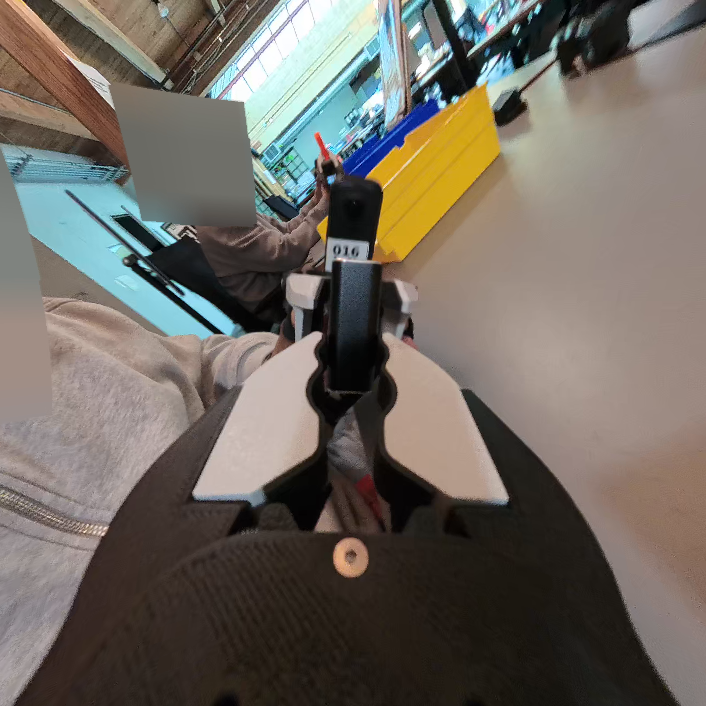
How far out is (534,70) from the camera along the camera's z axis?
716 mm

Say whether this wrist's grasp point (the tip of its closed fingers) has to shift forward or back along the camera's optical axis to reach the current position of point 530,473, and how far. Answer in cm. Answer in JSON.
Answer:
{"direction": "back", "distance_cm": 7.6}

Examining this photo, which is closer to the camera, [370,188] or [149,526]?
[149,526]

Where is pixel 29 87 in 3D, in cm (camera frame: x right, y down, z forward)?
(-347.7, -285.5, 318.8)

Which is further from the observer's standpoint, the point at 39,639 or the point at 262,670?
the point at 39,639

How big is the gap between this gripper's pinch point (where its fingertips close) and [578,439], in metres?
0.135

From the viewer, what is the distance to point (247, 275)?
3.826 ft

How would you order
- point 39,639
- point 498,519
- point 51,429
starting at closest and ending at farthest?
point 498,519
point 39,639
point 51,429

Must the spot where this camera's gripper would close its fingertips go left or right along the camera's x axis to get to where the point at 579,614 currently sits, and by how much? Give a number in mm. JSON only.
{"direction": "right", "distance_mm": 37}

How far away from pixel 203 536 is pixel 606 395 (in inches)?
7.99

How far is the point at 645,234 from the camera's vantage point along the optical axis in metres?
0.217

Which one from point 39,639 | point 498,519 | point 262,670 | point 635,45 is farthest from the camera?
point 635,45

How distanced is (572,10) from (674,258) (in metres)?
2.411

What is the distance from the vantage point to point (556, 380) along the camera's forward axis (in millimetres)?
189

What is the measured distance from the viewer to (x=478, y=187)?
47.3 centimetres

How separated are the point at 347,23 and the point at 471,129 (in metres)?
6.799

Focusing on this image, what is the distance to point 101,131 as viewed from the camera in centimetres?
143.4

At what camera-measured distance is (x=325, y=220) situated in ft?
1.925

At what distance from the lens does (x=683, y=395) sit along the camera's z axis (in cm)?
14.5

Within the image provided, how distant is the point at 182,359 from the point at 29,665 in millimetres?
288

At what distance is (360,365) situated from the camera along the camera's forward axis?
0.425 feet

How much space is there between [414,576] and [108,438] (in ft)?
0.826

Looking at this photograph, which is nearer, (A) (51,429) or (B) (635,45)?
(A) (51,429)

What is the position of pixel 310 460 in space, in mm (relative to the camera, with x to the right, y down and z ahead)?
(-10, 26, 71)

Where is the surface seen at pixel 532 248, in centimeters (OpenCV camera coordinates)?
(17.5, -10.2, 28.9)

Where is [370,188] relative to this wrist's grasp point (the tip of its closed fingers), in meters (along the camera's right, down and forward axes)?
(0.015, -0.131, 0.102)

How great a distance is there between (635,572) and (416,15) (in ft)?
22.438
